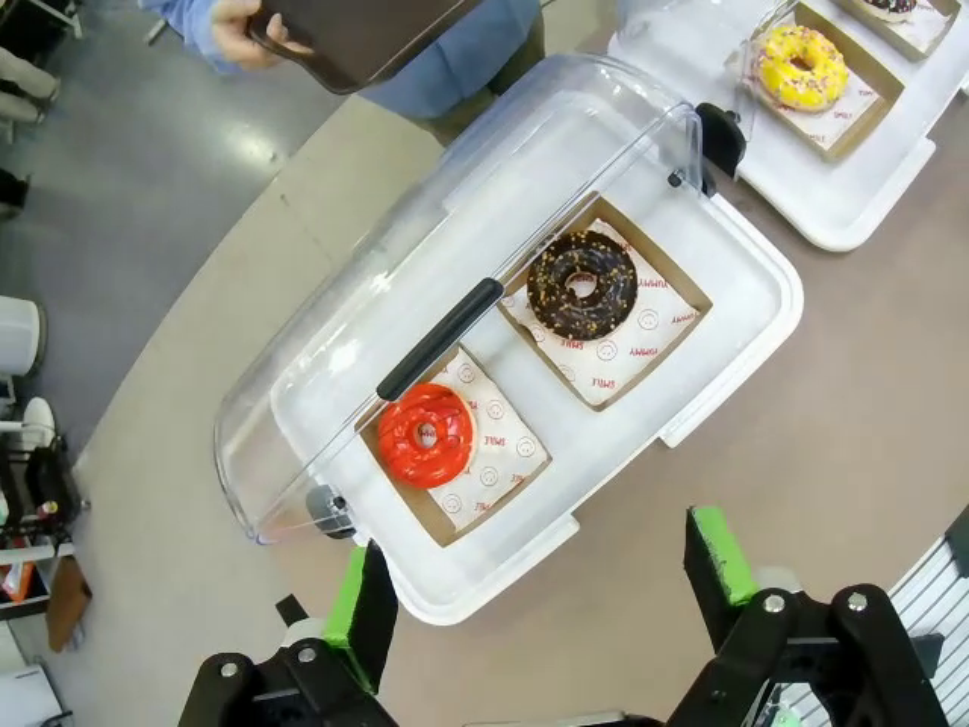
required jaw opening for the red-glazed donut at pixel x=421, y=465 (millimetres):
86
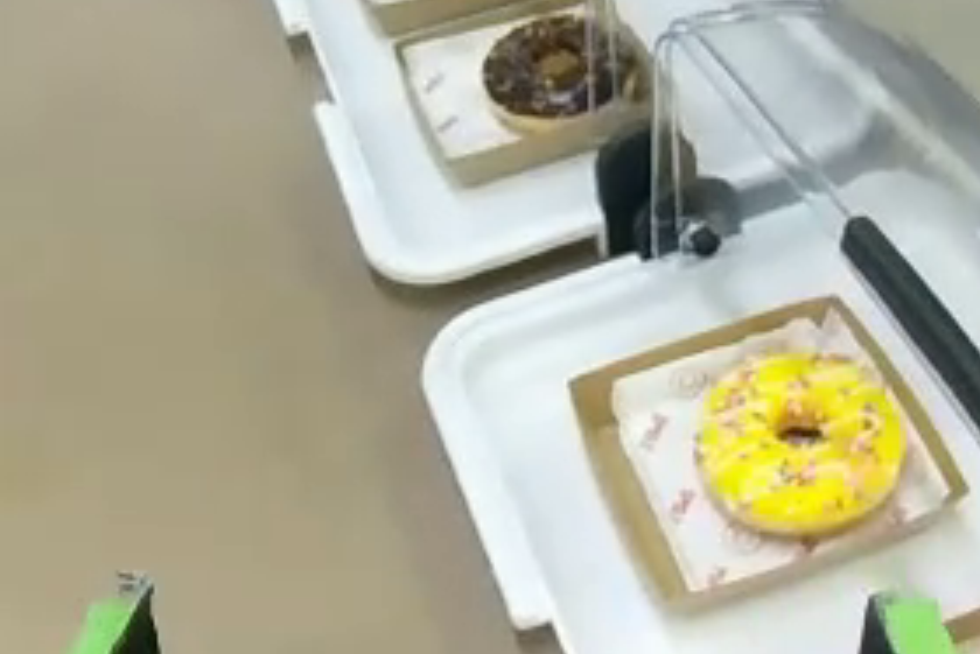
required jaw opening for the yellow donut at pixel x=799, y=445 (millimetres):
93
